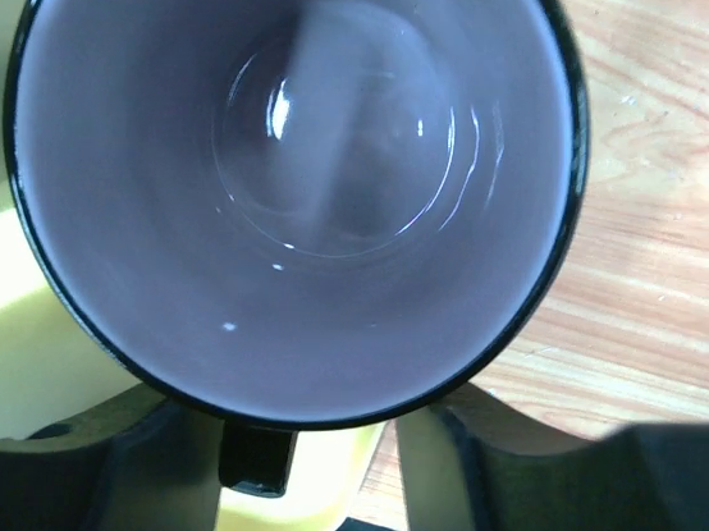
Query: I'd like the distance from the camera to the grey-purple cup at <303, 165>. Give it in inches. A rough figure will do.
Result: roughly 6in
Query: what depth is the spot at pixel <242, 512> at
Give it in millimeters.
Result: roughly 206mm
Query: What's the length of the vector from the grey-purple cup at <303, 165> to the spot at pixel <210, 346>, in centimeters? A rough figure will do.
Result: roughly 7cm
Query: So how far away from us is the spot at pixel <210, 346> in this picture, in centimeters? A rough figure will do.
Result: roughly 9cm
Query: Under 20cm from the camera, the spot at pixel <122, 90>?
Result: yes
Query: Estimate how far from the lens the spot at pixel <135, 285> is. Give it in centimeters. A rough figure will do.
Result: roughly 9cm
